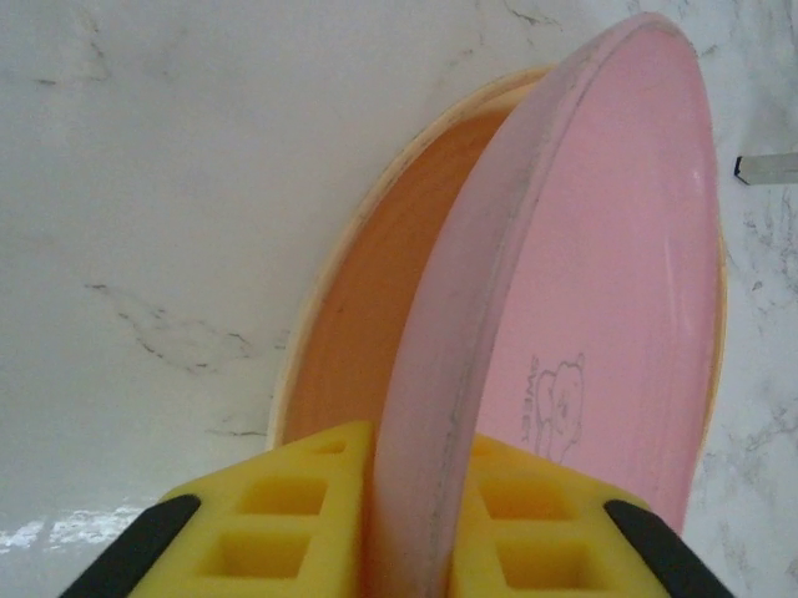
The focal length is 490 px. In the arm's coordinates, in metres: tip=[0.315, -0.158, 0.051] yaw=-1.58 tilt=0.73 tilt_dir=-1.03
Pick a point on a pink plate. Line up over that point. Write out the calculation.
Pink plate: pixel (561, 327)
Spot straight below the gripper: (313, 392)
Gap right in the picture ≈ 0.078 m
Gap up in the picture ≈ 0.011 m
Picture right, in the arm's axes = (cos(yaw), sin(yaw)) = (cos(-1.58), sin(-1.58)) = (-0.009, -1.000)
Picture up, in the arm's axes = (-sin(yaw), cos(yaw)) = (1.000, -0.009)
Move = gap right × picture right + gap up × picture up = 0.078 × (-0.009, -1.000) + 0.011 × (1.000, -0.009) = (0.010, -0.078) m
Goal = tip + move = (0.315, -0.158) + (0.010, -0.078) = (0.325, -0.236) m
Distance to move = √(0.010² + (-0.078)²) = 0.079 m
Lined up to begin with (within 0.02 m)? 0.079 ≥ 0.02, so no
